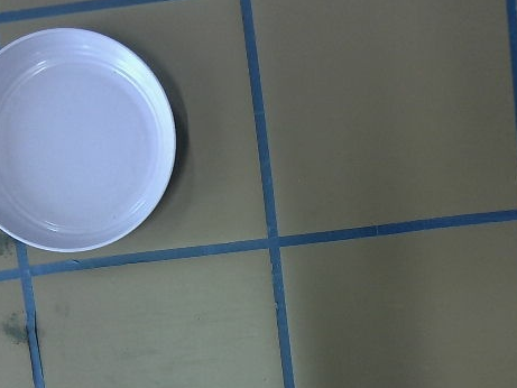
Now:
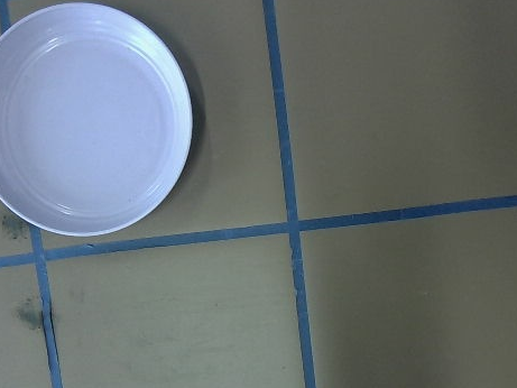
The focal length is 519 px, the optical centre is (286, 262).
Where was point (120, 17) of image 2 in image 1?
[106, 42]
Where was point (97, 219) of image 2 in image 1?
[82, 235]
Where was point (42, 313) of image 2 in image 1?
[26, 327]
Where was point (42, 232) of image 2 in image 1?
[27, 248]
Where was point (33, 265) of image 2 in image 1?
[18, 280]
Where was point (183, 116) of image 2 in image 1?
[167, 136]
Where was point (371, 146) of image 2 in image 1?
[347, 166]
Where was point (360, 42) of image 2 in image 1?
[336, 67]
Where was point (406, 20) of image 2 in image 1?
[379, 48]
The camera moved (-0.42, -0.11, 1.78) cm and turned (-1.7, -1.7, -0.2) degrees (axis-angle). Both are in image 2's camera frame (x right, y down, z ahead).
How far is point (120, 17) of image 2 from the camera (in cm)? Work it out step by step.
In image 1: (106, 42)
Lens distortion: small
Without the rotation = (106, 42) rotated by (1.7, 1.7, 0.2) degrees = (122, 25)
Disparity in y = 25 - 17 = 8 px, too small to triangulate
Estimated depth ≈ 44.1 cm
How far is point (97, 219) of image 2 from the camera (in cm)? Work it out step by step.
In image 1: (82, 235)
Lens distortion: small
Without the rotation = (82, 235) rotated by (1.7, 1.7, 0.2) degrees = (99, 219)
Disparity in x = 99 - 97 = 2 px, too small to triangulate
Estimated depth ≈ 46.7 cm
